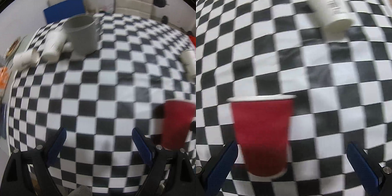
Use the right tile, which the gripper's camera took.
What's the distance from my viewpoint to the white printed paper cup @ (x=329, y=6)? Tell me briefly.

I'd estimate 17.2 cm.

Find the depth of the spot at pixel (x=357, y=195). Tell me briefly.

The depth is 19.3 cm.

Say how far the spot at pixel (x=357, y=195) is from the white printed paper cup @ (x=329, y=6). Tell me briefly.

My estimate is 35.6 cm.

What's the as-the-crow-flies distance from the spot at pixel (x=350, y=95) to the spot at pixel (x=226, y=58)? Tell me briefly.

Looks like 25.0 cm.

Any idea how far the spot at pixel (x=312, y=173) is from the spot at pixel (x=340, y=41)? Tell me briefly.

Around 24.8 cm.

